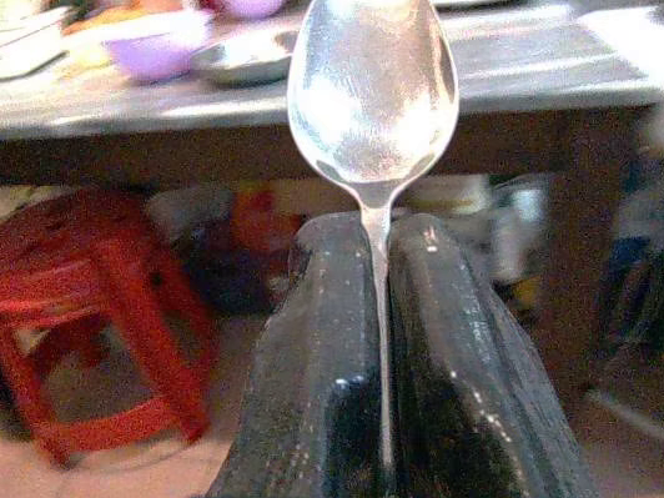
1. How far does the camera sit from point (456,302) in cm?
That's 6.6 cm.
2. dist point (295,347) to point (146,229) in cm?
90.4 cm or so.
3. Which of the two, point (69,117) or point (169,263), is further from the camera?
It's point (169,263).
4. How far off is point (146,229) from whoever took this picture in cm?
The camera is 90.2 cm from point (146,229).
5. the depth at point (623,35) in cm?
56.1 cm.
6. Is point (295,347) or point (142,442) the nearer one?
Going with point (295,347).
